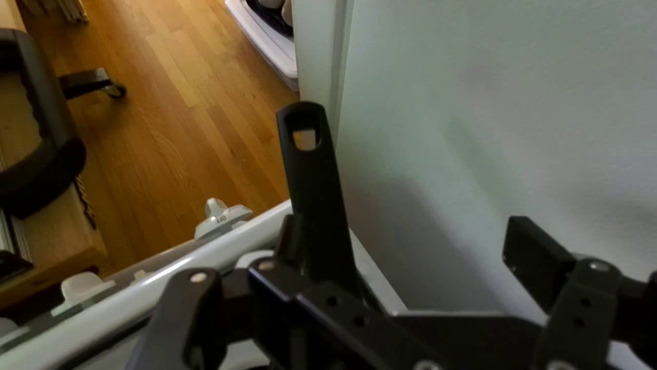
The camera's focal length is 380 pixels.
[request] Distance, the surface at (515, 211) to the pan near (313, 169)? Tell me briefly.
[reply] approx 0.149 meters
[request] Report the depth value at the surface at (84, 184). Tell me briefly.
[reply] 1.374 meters, roughly.
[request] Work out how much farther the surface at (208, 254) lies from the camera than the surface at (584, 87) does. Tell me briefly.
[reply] My estimate is 0.115 meters.
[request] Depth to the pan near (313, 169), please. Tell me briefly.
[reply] Looks like 0.212 meters.
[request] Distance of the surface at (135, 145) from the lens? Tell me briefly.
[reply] Roughly 1.453 meters.
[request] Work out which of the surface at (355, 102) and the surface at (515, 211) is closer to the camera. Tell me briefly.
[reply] The closer one is the surface at (515, 211).
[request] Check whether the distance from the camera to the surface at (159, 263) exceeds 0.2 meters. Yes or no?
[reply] yes
